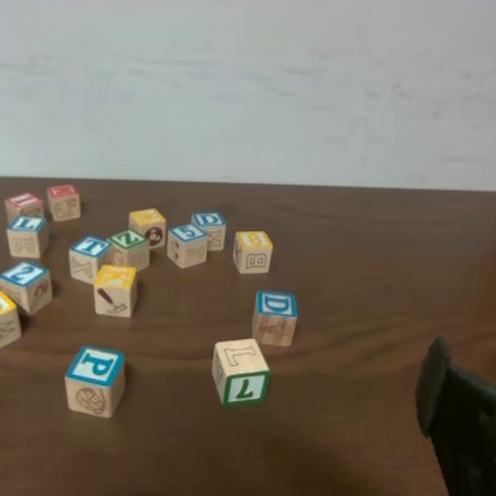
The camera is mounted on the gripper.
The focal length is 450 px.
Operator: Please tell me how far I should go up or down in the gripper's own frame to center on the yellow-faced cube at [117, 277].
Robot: Down by 103 mm.
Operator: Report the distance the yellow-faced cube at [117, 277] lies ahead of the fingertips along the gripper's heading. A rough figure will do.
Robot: Roughly 248 mm.
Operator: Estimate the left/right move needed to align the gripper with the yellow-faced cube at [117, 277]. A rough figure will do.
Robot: Left by 61 mm.
